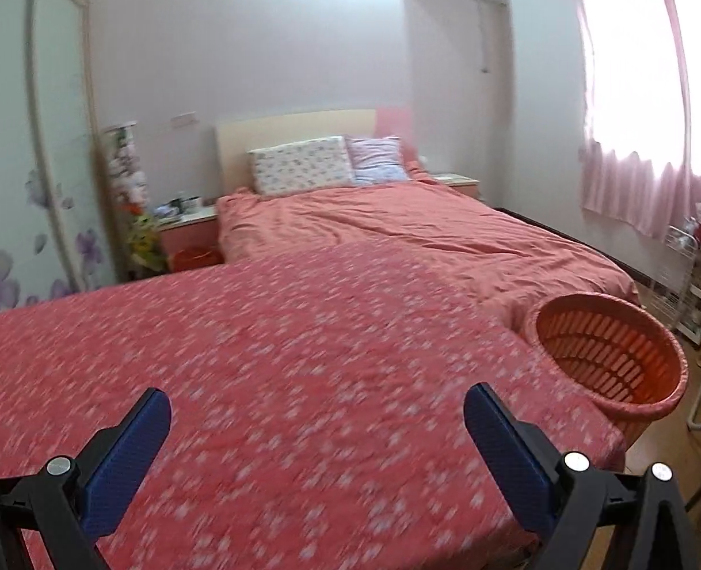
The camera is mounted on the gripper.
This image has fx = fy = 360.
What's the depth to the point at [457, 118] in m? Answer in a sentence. The point at [457, 118] appears at a camera distance of 2.79m.
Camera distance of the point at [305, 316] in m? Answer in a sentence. The picture puts the point at [305, 316] at a depth of 0.47m.
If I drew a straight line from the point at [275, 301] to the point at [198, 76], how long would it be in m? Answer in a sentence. The actual distance between the point at [275, 301] and the point at [198, 76] is close to 2.29m.
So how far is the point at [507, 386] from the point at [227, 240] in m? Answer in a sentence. The estimated distance from the point at [227, 240] to the point at [507, 386] is 1.63m.
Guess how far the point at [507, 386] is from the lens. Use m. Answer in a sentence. The point at [507, 386] sits 0.33m from the camera.
